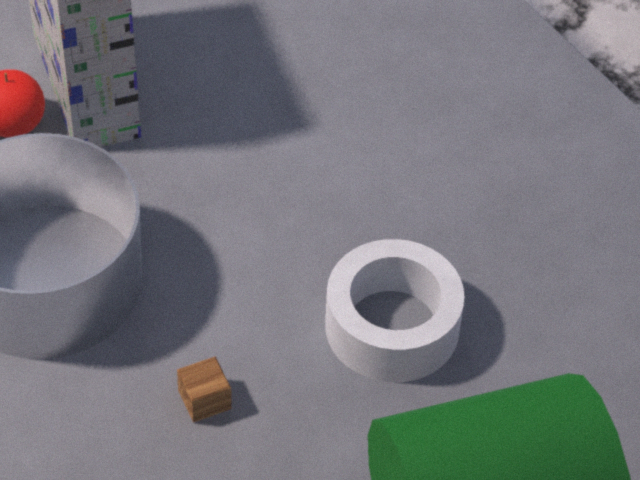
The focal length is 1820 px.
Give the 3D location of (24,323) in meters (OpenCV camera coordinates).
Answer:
(-0.240, 0.068, 1.480)

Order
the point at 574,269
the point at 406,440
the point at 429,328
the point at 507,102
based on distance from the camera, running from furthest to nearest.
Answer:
the point at 507,102 > the point at 574,269 > the point at 429,328 > the point at 406,440

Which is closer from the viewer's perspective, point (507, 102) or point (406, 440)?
point (406, 440)

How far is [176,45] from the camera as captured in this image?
1.751 meters

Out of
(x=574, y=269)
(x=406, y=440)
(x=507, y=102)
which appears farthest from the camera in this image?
(x=507, y=102)

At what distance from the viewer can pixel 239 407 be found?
4.915ft

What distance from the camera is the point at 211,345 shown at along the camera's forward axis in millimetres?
1536

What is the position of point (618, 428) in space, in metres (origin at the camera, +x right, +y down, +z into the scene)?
(0.245, 0.154, 1.495)

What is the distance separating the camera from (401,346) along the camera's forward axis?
1482 millimetres

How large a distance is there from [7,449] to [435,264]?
38.4 cm

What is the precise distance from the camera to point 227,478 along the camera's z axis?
1.456 m

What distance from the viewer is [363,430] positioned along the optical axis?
148.7cm

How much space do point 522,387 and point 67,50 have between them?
27.08 inches

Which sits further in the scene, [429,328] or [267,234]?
[267,234]

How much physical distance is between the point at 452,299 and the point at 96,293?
29.3 cm

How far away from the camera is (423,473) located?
0.948 meters

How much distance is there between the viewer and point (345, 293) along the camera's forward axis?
1513mm

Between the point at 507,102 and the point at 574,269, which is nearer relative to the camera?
the point at 574,269

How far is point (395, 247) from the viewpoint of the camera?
1545mm

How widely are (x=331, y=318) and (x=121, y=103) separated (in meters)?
0.292

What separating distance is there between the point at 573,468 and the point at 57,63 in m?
0.807

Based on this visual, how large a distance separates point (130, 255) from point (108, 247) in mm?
100

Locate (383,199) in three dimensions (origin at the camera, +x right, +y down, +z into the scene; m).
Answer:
(0.057, -0.036, 1.640)
